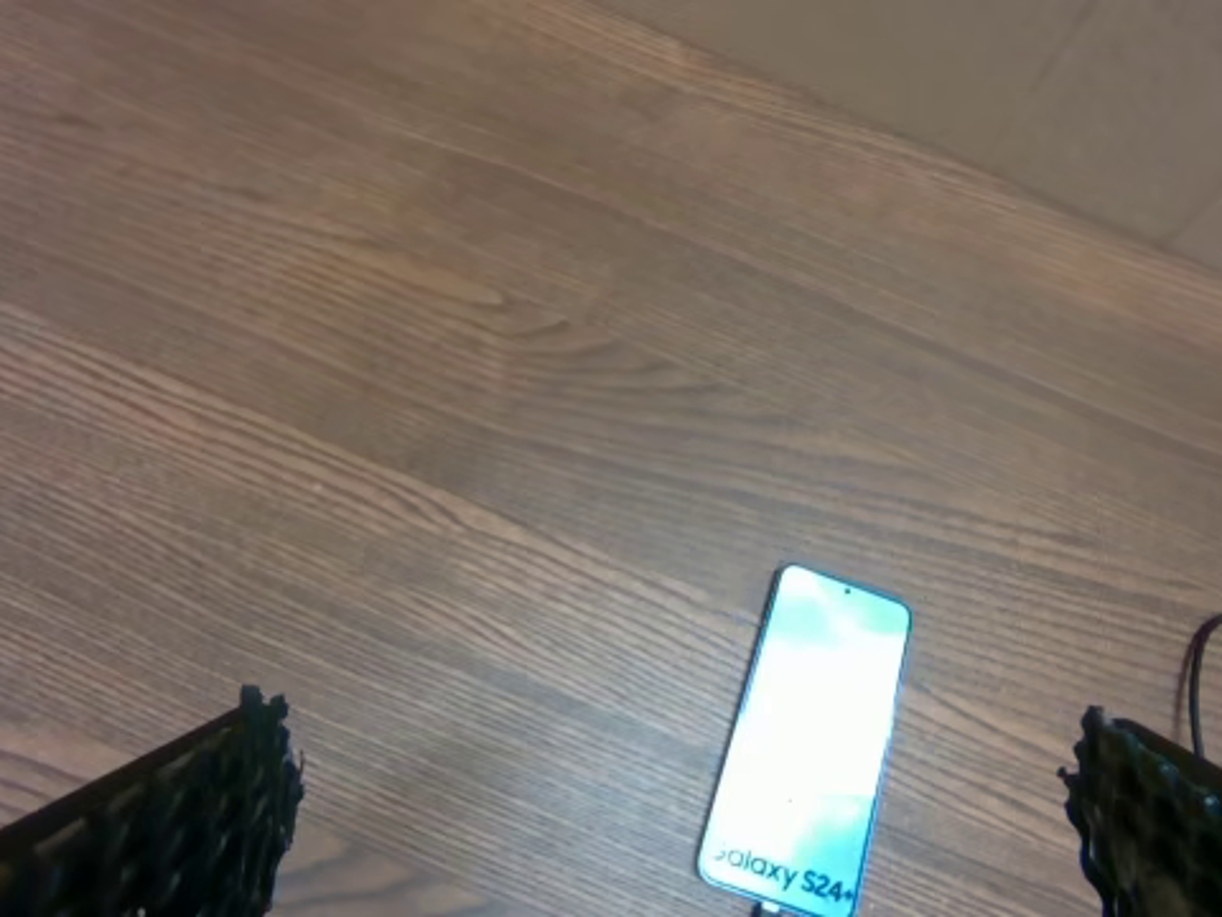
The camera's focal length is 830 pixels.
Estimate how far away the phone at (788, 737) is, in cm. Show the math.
Real size ≈ 7.5 cm
Edge pixels: (736, 723), (881, 762)
Size in the image = √((881 - 736)² + (762 - 723)²) = 150 px
Depth = focal length · real size / size in the image = 830 · 7.5 / 150 = 41.5 cm
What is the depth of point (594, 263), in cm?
49.8
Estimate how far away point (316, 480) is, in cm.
41.3
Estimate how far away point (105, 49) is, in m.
0.493
